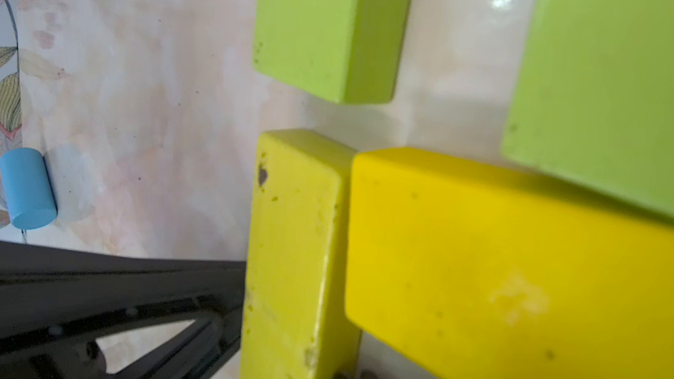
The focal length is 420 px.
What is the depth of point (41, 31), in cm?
31.0
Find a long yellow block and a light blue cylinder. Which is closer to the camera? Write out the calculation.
Long yellow block: pixel (298, 333), depth ≈ 8.5 cm
Light blue cylinder: pixel (22, 163), depth ≈ 33.3 cm
Comparison: 8.5 < 33.3
Closer to the camera: long yellow block
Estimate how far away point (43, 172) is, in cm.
33.9
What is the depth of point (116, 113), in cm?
20.5
